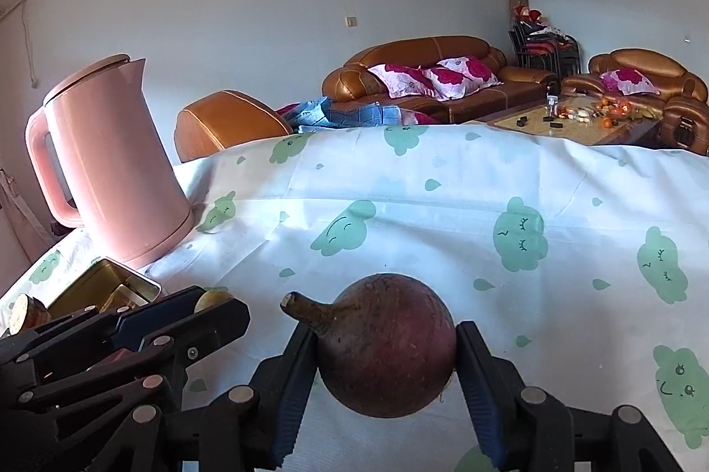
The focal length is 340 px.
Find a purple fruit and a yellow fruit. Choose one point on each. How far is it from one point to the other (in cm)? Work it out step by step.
Purple fruit: at (386, 347), depth ~ 9.3 cm
Yellow fruit: at (212, 299), depth ~ 14.7 cm
Offset in the image plane ~ 8.4 cm
Depth offset = 14.7 - 9.3 = 5.4 cm
Straight-line distance = sqrt(offset in the image plane**2 + depth offset**2) = sqrt(8.4**2 + 5.4**2) = 10.0 cm
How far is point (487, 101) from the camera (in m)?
2.331
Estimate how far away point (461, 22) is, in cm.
306.7
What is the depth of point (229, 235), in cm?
32.5
